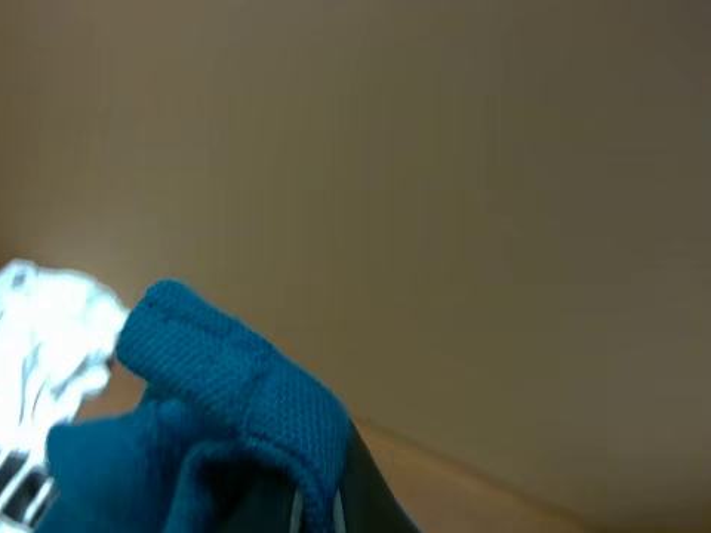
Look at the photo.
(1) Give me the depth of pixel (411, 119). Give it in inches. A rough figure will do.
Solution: 21 inches
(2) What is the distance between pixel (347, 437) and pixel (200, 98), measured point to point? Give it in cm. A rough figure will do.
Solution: 54 centimetres
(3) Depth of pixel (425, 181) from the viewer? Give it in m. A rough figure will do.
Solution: 0.56 metres
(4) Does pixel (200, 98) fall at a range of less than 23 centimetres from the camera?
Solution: No
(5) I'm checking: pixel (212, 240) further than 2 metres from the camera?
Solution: No
